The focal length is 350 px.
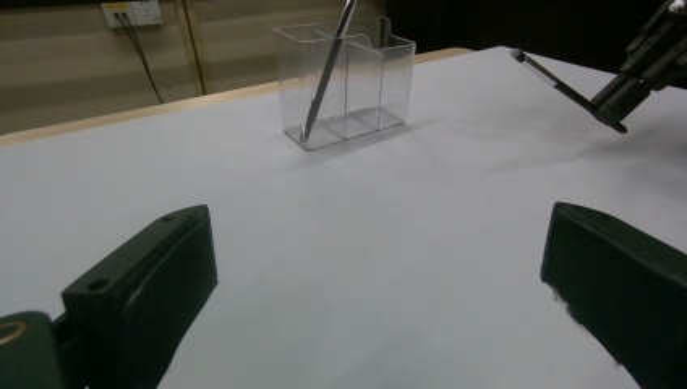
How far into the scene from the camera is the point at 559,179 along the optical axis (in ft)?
1.002

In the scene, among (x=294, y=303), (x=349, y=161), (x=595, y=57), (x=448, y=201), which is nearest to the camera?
(x=294, y=303)

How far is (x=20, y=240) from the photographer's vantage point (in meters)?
0.237

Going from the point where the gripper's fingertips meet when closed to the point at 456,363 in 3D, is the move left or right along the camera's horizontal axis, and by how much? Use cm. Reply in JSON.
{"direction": "right", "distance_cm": 4.5}

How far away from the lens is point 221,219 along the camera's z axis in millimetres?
257

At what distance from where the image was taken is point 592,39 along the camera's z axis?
1.023 metres

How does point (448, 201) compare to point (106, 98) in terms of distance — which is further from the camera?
point (106, 98)

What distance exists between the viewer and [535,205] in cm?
27.5

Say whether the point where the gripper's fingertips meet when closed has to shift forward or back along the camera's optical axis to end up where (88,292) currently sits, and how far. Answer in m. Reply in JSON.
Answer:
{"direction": "back", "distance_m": 0.058}

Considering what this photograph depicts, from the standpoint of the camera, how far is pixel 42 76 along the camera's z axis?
3.631 feet

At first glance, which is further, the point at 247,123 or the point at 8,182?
the point at 247,123

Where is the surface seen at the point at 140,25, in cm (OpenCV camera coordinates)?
(-69.9, -58.0, 119.4)

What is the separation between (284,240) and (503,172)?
203 millimetres

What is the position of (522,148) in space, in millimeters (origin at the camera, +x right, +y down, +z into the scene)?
(178, -46, 350)

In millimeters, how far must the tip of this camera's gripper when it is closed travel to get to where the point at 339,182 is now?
185

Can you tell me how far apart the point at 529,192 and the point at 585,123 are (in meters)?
0.182

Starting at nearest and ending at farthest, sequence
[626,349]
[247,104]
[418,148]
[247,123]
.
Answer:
1. [626,349]
2. [418,148]
3. [247,123]
4. [247,104]

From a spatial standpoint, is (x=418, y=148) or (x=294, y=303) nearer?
(x=294, y=303)

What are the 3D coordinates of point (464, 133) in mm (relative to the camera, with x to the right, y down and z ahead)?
(128, -65, 375)

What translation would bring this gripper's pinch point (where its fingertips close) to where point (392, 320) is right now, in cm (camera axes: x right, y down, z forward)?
(1.7, 6.1, 7.7)

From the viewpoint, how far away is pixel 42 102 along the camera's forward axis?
3.732ft

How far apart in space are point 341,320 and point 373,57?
9.21 inches

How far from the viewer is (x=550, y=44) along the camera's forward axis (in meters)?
1.129

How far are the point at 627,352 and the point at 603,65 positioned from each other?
1249 millimetres

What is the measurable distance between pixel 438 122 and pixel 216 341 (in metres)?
0.318

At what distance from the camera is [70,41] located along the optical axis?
110.7cm

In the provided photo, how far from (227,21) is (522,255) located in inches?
58.17
